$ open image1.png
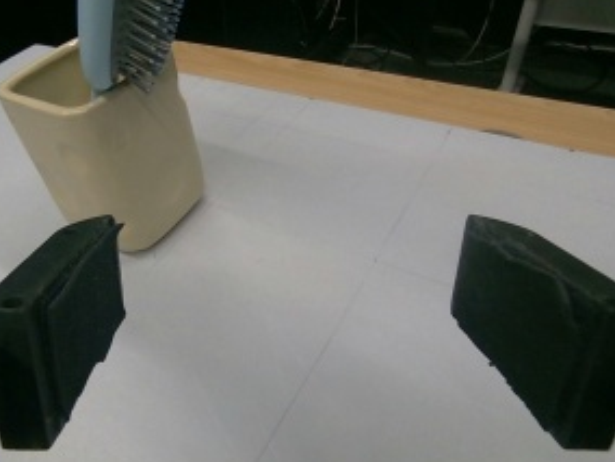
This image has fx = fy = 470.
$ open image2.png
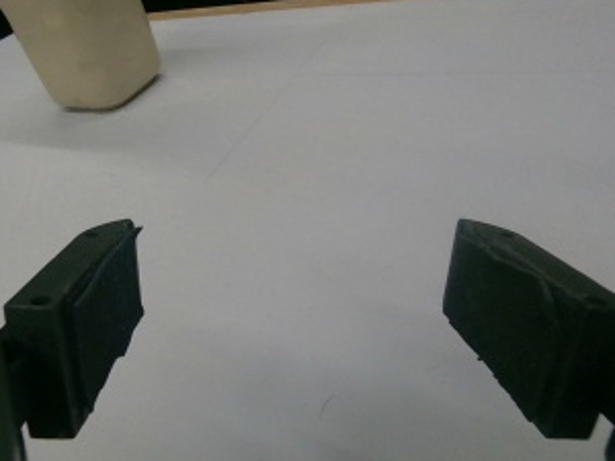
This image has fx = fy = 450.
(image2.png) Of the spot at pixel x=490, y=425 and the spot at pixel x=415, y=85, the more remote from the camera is the spot at pixel x=415, y=85.
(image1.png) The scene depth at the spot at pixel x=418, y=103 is 437 millimetres.
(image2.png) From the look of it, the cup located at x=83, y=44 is 301 millimetres from the camera.
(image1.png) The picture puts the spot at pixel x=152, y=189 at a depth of 267 millimetres.
